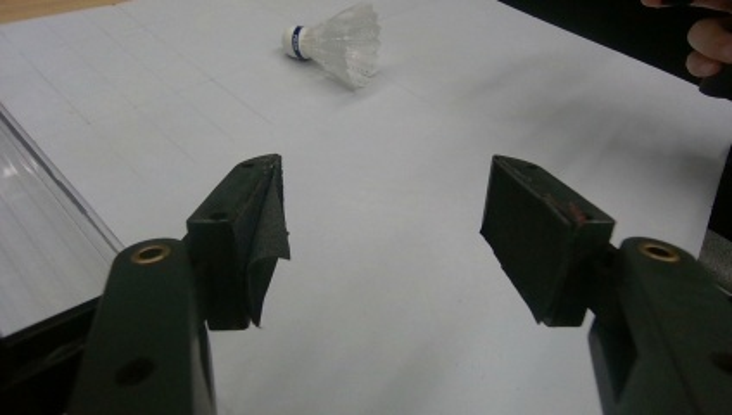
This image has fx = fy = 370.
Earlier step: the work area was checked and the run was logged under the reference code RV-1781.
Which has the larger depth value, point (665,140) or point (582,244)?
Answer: point (665,140)
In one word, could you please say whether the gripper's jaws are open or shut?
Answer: Open
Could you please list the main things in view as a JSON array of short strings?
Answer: ["shuttlecock", "white table surface", "gripper jaws", "clear plastic object", "person's fingers"]
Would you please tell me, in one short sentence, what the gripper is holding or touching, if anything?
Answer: The gripper isn't holding anything.
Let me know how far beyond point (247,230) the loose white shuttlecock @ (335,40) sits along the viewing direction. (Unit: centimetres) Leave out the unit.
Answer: 27.6
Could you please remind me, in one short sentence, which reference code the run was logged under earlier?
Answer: The run was logged under the reference code RV-1781.
